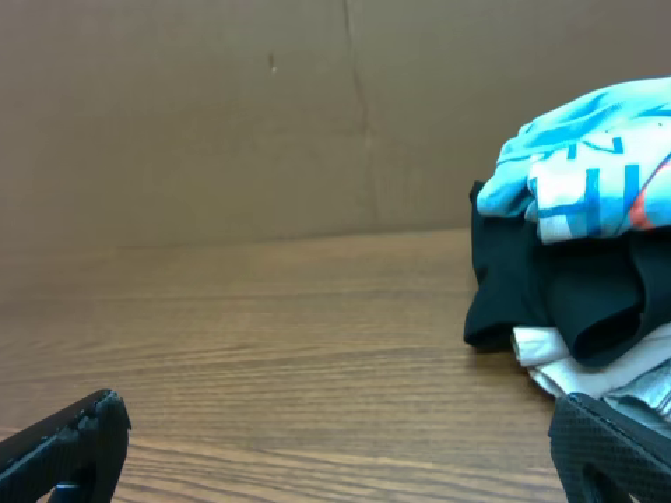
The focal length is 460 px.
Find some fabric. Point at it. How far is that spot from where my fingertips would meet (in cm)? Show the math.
Where the fingertips would meet: pixel (337, 416), depth ≈ 9.5 cm
Fabric: pixel (604, 288), depth ≈ 27.9 cm
Forward = object depth - fingertip depth = 27.9 - 9.5 = 18.4 cm
Right of the fingertips ≈ 16.5 cm
Down from the fingertips ≈ -1.1 cm
Straight-line distance = sqrt(forward^2 + right^2 + down^2) = sqrt(18.4^2 + 16.5^2 + (-1.1)^2) = 24.7 cm
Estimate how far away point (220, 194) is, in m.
0.67
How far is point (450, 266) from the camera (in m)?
0.53
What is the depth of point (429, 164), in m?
0.59
